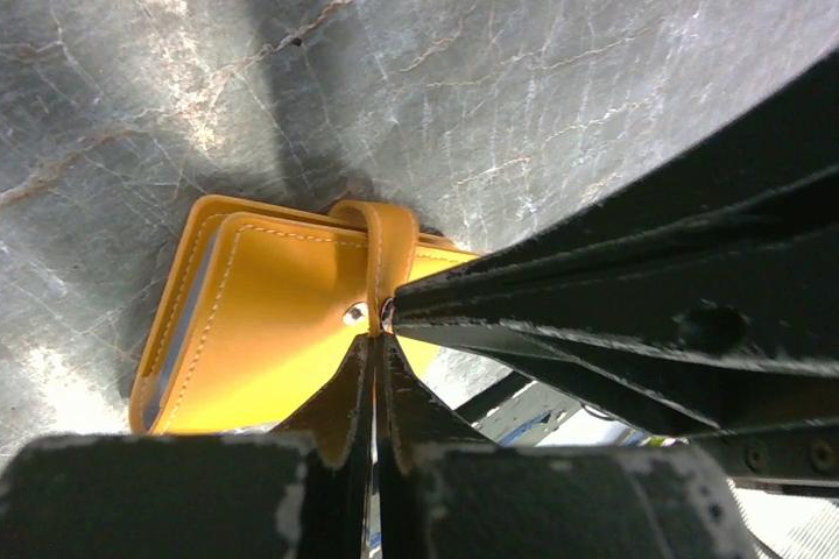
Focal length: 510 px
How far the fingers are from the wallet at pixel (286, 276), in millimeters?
That's about 36 millimetres.
